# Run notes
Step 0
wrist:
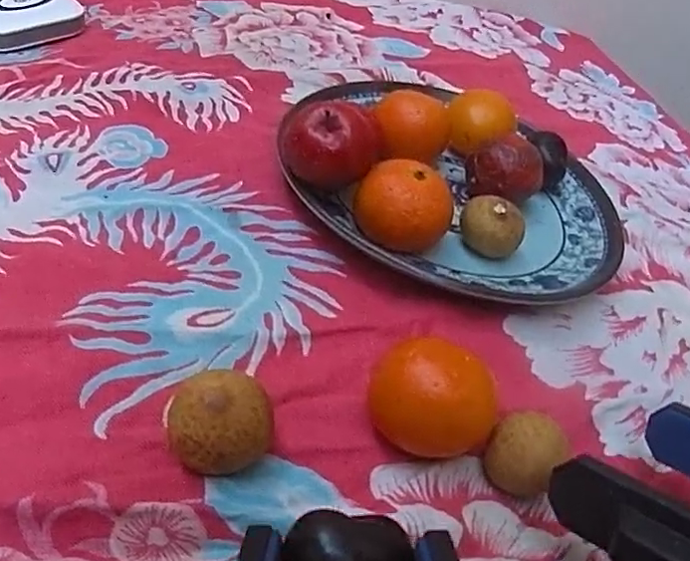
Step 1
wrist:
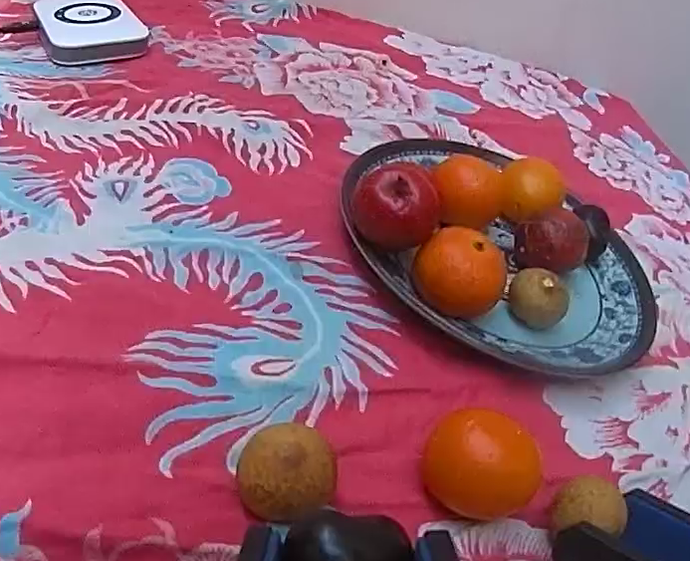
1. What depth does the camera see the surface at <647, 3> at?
47.6 centimetres
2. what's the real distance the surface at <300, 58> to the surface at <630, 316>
25.4 centimetres
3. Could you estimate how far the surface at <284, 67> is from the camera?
36.1 centimetres
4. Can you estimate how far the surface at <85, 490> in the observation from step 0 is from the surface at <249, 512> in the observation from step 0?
4.0 centimetres
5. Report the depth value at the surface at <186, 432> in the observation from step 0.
13.4 centimetres
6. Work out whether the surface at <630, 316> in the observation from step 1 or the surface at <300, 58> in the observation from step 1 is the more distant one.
the surface at <300, 58> in the observation from step 1
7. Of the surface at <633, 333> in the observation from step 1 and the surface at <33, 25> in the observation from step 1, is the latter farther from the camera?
yep
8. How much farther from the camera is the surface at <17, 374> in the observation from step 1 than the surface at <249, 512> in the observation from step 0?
2.5 centimetres
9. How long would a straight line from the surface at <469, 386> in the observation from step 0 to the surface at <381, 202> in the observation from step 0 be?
7.5 centimetres
